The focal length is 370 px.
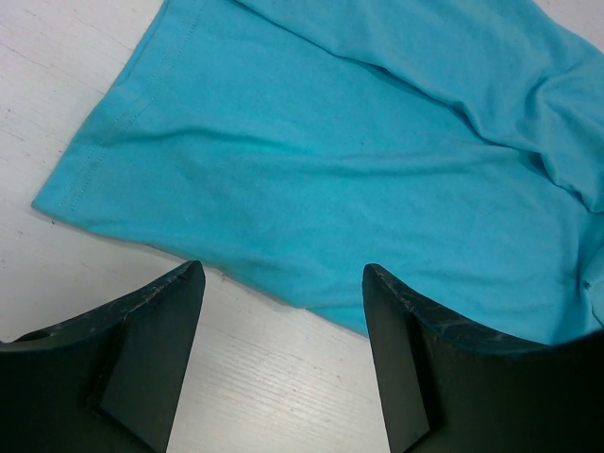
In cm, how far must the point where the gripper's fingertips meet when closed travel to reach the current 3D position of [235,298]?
8.5

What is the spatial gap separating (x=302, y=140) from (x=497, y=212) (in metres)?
0.159

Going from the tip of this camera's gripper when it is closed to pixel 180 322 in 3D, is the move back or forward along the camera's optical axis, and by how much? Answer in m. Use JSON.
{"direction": "back", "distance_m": 0.025}

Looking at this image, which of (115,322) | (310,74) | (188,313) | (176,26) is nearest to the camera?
(115,322)

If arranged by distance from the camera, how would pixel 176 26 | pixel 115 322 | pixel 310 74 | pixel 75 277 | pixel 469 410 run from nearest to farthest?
pixel 469 410 → pixel 115 322 → pixel 75 277 → pixel 176 26 → pixel 310 74

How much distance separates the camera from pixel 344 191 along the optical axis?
246mm

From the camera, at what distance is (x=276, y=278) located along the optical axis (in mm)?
230

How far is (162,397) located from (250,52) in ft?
0.671

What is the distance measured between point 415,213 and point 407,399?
0.185 meters

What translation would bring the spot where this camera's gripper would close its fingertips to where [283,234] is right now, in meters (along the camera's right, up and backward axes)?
(-0.002, 0.014, -0.084)

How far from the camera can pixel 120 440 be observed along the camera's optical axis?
84mm

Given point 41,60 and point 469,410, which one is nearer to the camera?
point 469,410

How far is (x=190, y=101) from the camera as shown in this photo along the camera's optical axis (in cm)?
22.1

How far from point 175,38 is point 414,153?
0.565ft

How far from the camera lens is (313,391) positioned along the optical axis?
235 millimetres

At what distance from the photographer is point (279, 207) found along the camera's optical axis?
23.3cm

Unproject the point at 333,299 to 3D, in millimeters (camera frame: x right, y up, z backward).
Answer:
(25, -45, -238)

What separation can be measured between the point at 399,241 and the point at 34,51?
246 millimetres

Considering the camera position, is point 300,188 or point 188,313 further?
point 300,188

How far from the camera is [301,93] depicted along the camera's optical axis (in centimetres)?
24.1

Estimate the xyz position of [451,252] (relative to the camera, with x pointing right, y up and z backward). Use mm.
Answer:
(112, -16, -265)

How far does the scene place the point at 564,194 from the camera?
0.966 feet

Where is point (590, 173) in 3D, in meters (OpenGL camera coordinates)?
(0.243, 0.047, -0.301)

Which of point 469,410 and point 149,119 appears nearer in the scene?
point 469,410

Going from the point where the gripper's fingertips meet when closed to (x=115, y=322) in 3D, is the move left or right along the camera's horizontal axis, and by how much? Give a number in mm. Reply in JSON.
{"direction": "left", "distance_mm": 37}

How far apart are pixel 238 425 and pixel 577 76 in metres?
0.364

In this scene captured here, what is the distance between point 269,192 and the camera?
0.761ft
